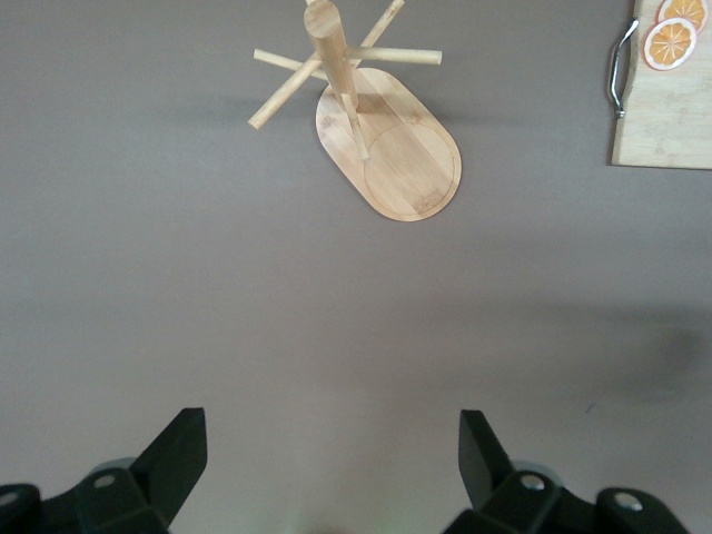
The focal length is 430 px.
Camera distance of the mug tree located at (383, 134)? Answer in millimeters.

563 mm

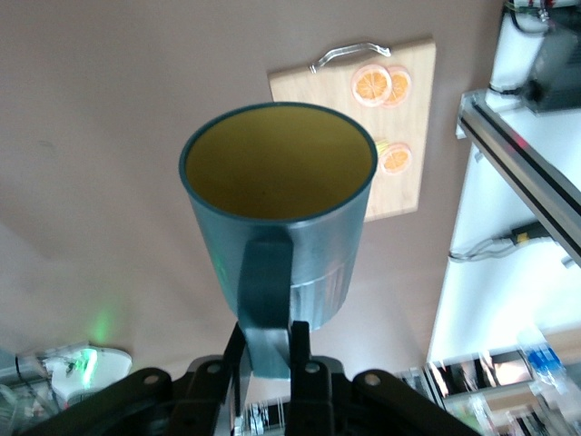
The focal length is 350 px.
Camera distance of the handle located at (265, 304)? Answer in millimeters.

117 mm

